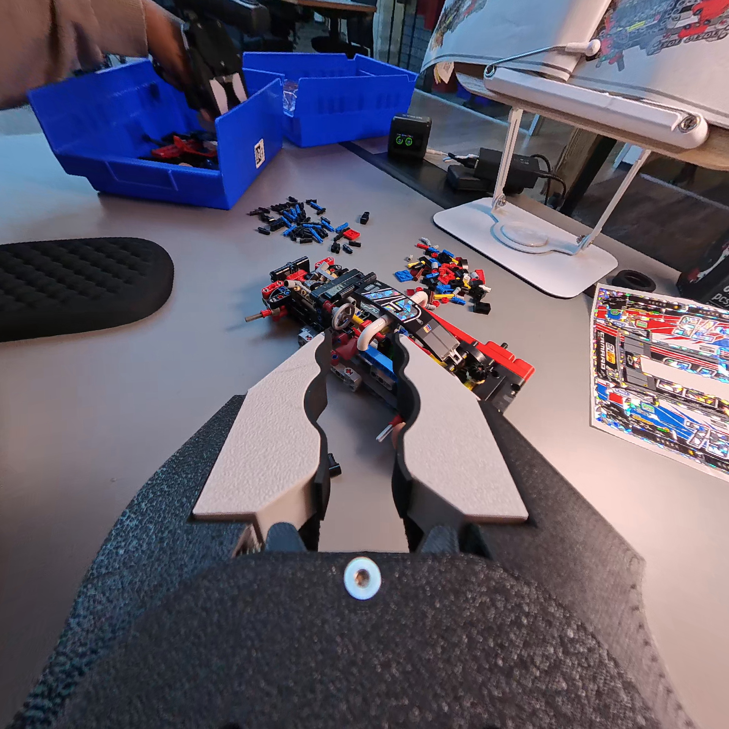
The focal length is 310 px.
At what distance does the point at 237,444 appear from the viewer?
7.8 cm

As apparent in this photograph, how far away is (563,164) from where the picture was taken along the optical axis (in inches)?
81.68

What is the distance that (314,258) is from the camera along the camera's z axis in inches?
14.40

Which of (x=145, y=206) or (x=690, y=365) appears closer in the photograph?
(x=690, y=365)

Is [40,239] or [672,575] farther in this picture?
[40,239]

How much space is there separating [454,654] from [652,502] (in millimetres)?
266

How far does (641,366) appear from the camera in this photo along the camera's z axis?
0.30 m

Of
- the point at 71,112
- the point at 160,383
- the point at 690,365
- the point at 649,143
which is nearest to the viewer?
the point at 160,383

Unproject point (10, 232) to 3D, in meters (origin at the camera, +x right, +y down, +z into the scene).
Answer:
(-0.398, -0.148, 0.343)

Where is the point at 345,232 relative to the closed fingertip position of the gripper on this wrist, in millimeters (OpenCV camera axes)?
(-25, -157, 246)

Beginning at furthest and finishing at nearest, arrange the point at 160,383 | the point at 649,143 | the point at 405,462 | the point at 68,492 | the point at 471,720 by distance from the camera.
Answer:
the point at 649,143 > the point at 160,383 > the point at 68,492 > the point at 405,462 > the point at 471,720

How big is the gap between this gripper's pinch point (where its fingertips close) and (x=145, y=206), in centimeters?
43.0

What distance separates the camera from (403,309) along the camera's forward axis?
0.22 meters

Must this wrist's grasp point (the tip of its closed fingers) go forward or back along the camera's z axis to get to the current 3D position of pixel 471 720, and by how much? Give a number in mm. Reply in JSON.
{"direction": "back", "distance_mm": 116}

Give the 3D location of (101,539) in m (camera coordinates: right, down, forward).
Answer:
(-0.151, 0.100, 0.175)

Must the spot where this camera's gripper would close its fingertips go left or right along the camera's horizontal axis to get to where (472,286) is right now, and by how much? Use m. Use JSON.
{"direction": "right", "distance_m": 0.122}

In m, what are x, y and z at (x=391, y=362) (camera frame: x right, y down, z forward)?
(0.019, -0.001, 0.215)

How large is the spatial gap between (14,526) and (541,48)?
54.9cm

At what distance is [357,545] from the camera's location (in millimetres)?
185

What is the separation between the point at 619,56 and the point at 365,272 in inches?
11.28

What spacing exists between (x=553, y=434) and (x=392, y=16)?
6206mm

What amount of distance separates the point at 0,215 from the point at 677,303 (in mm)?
781

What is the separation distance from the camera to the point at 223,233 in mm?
381

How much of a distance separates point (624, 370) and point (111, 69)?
0.74 m

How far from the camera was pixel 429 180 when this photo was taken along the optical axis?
0.55 metres

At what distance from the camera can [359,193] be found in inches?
19.21

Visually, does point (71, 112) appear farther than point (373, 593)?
Yes
